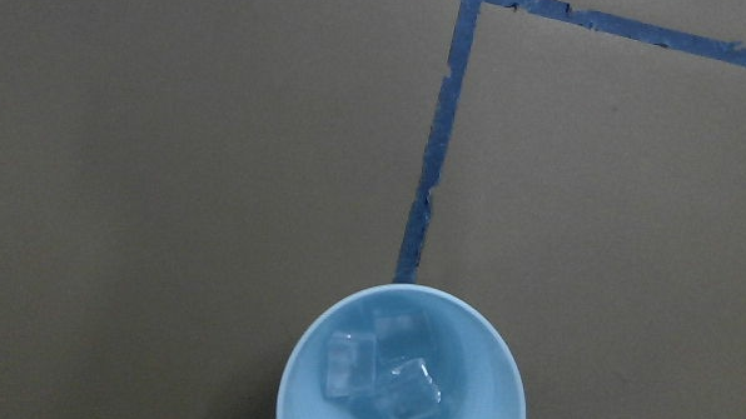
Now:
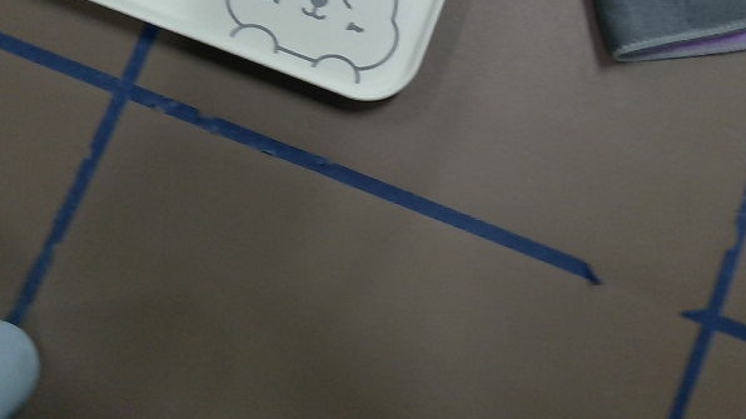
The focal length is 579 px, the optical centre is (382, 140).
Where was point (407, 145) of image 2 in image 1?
out of view
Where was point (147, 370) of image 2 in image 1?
[576, 331]
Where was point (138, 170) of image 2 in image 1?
[513, 84]
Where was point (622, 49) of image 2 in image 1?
out of view
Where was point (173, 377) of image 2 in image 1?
[609, 334]
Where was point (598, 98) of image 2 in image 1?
out of view
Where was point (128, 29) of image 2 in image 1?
out of view
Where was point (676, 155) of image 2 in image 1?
out of view
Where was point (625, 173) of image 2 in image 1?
out of view
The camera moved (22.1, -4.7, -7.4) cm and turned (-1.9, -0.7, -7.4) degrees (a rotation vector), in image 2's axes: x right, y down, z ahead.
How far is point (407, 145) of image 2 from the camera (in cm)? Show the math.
In image 1: out of view, so can't triangulate
Depth ≈ 36.5 cm
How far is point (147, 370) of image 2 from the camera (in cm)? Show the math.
In image 1: (576, 331)
Lens distortion: small
Corrected for the turn = (576, 331) rotated by (1.9, 0.7, 7.4) degrees = (557, 334)
Shift in x = 557 − 147 = 410 px
Pixels from centre = 557 − 382 = 175 px
Depth = (focal length × move right − pixels from centre × move ahead) ÷ shift = (579 × 22.1 − 175 × (-7.4)) ÷ 410 = (12795.9 − (-1295)) ÷ 410 = 14090.9 ÷ 410 = 34.4 cm
